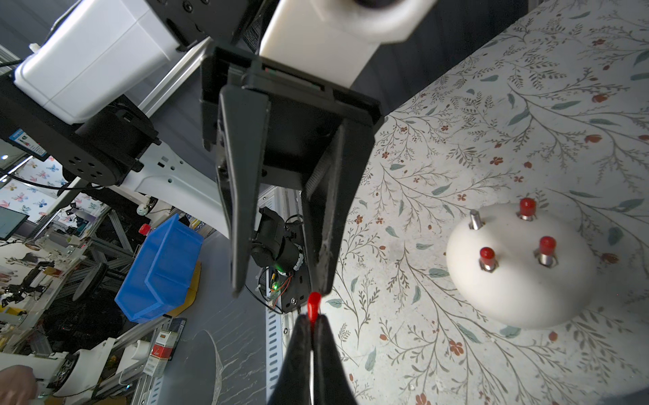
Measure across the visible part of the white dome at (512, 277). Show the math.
Actual size: about 10.8 cm
Edges: (488, 315), (554, 215)
Size in the image = sqrt((554 - 488)^2 + (315 - 215)^2) = 120 px
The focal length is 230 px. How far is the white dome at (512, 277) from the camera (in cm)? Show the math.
Depth = focal length * actual size / size in the image = 230 * 10.8 / 120 = 20.7 cm
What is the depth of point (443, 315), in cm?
30.5
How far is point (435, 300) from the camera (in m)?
0.32
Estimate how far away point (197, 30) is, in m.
0.15
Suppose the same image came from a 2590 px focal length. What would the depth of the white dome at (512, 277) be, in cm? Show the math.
Depth = focal length * actual size / size in the image = 2590 * 10.8 / 120 = 233.1 cm
